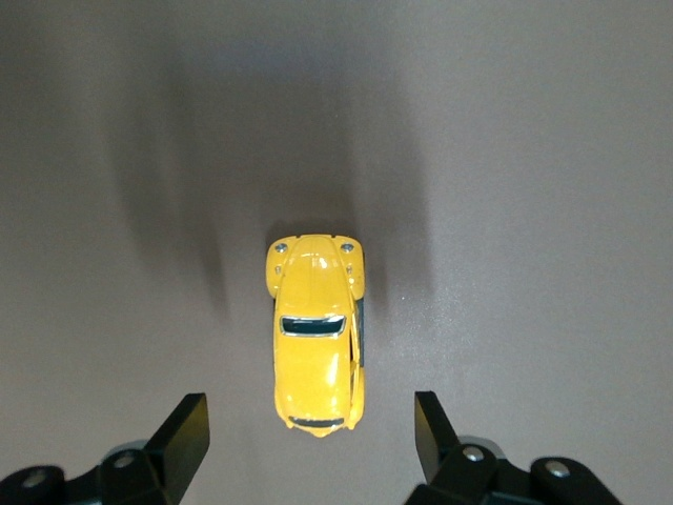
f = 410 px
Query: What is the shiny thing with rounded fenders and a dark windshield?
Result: It is a toy car shaped like a beetle.
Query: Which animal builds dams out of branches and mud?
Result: Beavers build dams out of branches and mud.
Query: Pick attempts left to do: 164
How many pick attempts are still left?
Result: 164 pick attempts
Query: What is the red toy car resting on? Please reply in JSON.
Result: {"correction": "The toy car is yellow, not red.", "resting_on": "a plain grey surface"}
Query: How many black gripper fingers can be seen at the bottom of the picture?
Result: Two black gripper fingers can be seen.
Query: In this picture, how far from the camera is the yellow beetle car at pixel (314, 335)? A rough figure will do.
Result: 16cm
